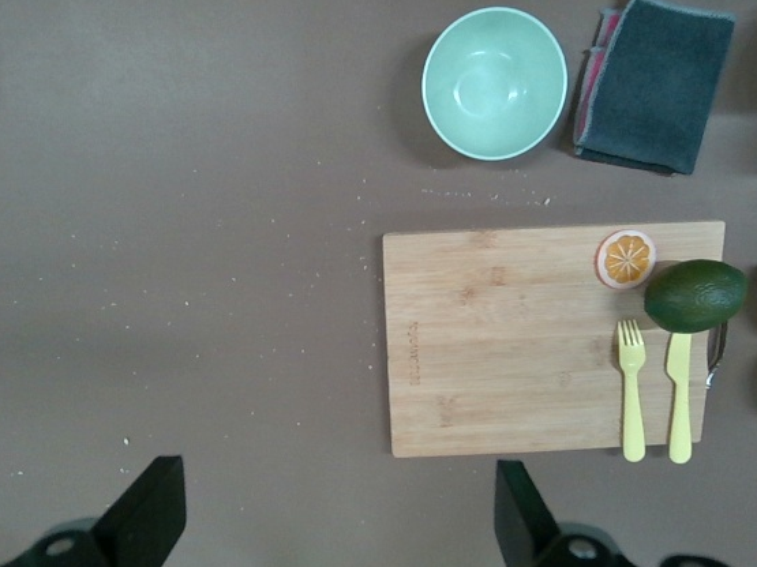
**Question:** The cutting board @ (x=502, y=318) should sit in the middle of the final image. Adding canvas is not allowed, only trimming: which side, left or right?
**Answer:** left

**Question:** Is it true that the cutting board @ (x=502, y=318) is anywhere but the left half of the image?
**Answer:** yes

